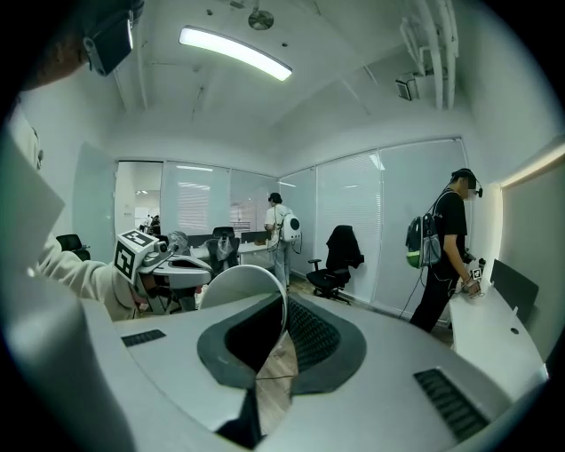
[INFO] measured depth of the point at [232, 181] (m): 2.6
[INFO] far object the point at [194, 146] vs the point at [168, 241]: point at [194, 146]
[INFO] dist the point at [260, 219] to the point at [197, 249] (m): 1.4
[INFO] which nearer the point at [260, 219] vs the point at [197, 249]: point at [197, 249]
